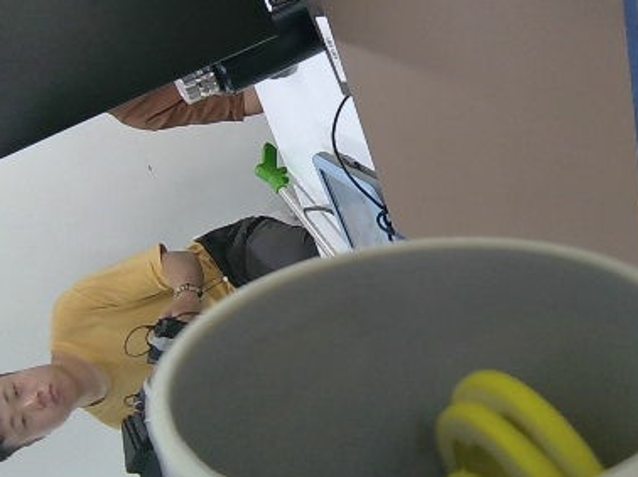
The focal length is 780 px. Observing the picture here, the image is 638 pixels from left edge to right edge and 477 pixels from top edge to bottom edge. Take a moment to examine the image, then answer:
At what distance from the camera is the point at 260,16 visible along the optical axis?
804 millimetres

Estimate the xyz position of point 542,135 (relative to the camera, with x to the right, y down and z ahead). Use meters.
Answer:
(0.157, -0.072, 0.533)

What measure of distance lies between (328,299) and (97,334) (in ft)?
6.979

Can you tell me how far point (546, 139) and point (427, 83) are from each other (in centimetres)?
14.5

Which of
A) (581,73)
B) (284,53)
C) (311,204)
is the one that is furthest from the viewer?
(311,204)

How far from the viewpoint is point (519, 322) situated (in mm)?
147

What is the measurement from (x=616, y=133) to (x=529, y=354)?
0.355 metres

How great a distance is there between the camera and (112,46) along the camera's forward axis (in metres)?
0.750

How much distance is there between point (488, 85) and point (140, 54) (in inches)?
14.27

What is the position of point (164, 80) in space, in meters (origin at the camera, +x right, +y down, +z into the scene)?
(-0.151, -0.156, 0.773)

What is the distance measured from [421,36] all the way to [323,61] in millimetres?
520

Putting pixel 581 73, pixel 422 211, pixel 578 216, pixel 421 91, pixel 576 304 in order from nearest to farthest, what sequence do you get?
pixel 576 304
pixel 581 73
pixel 578 216
pixel 421 91
pixel 422 211

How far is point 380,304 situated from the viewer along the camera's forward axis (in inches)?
5.97

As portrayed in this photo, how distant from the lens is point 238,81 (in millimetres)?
927

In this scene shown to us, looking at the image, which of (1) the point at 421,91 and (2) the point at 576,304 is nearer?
(2) the point at 576,304

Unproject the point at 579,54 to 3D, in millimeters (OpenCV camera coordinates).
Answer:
(157, -111, 453)

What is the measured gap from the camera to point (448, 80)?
61.1cm

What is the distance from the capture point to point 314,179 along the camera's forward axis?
146.1 cm

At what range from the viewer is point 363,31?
0.701 m

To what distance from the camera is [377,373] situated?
0.501 ft

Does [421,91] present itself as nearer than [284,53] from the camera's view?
Yes

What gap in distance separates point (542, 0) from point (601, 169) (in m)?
0.117

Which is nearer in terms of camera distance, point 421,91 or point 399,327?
point 399,327
